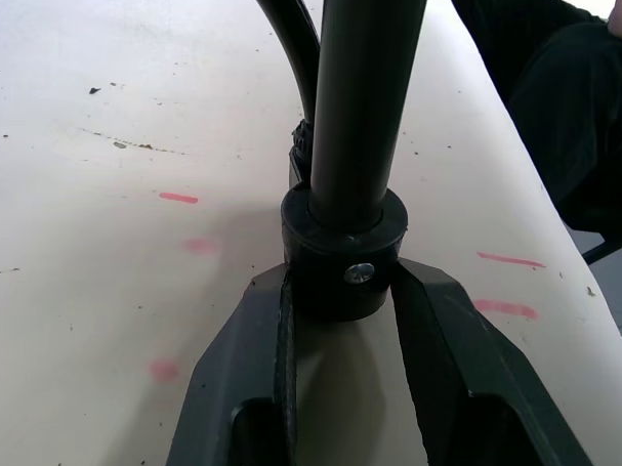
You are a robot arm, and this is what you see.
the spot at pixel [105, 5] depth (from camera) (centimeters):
19.1
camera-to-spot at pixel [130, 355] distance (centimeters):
9.0
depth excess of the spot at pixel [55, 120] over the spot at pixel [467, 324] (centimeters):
6.8
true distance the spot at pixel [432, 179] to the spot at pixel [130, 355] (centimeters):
11.4
